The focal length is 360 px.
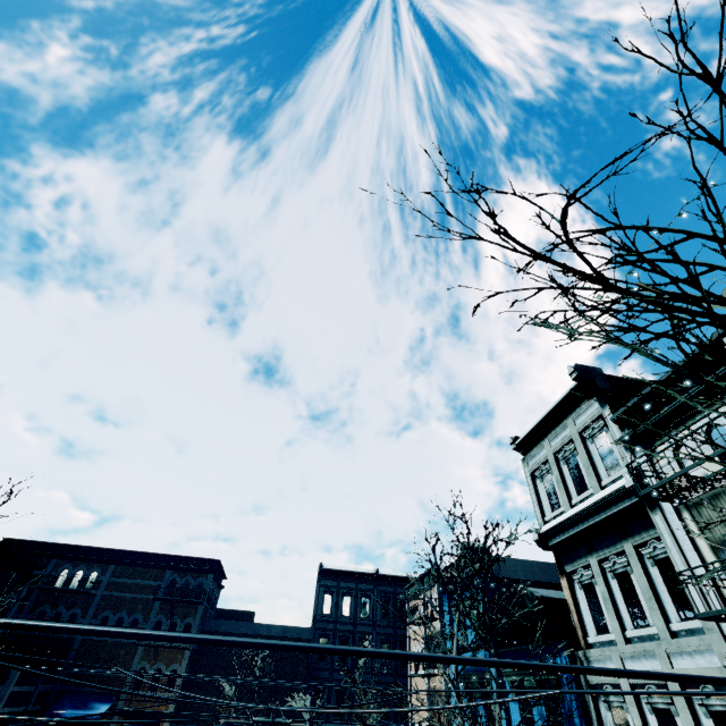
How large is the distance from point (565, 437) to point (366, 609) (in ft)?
85.3

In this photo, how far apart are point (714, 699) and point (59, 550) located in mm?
35856

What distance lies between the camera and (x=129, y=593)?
84.7 ft

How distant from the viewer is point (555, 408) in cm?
1413

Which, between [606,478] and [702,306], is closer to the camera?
[702,306]

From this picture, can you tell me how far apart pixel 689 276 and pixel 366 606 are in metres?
35.0

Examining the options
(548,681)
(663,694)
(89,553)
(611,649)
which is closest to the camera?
(663,694)

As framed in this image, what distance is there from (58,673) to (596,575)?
31.3m

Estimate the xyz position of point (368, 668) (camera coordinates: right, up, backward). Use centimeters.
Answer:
(40, -2378, -2823)

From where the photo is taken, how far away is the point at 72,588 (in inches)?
1008

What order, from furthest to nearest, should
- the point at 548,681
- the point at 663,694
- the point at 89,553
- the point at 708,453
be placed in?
the point at 89,553 > the point at 548,681 > the point at 708,453 > the point at 663,694

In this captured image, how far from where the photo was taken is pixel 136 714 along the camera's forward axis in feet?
72.4

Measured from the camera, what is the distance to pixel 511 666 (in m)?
1.34

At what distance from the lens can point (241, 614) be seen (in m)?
32.1

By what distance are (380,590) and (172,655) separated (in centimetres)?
1609

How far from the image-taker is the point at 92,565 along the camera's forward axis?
26516 millimetres

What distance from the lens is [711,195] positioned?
9.62 feet

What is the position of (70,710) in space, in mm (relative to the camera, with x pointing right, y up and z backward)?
(-16509, -19650, -20516)

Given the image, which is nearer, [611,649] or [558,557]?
[611,649]

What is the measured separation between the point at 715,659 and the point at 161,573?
30962mm

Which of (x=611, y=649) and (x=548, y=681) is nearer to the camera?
(x=611, y=649)

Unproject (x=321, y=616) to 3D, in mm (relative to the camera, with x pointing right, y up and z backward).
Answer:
(-3408, -20866, -29875)

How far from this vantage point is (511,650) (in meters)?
14.6
